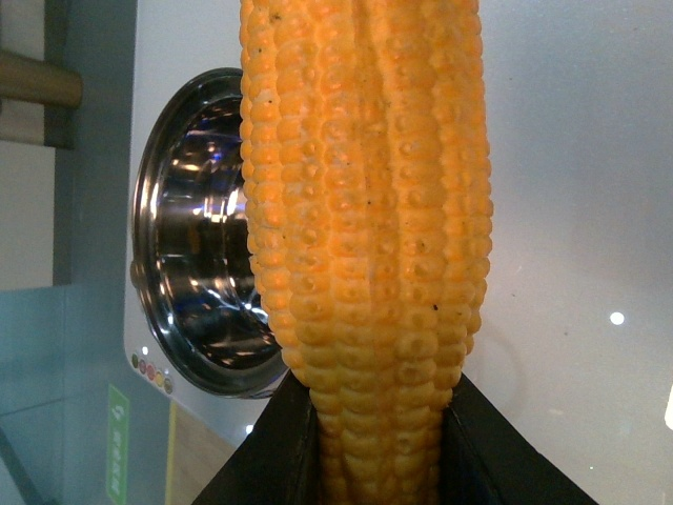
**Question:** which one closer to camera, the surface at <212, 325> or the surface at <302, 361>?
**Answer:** The surface at <302, 361>.

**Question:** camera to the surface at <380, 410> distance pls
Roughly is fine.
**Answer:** 3 inches.

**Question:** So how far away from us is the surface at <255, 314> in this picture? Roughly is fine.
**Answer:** 15 inches.

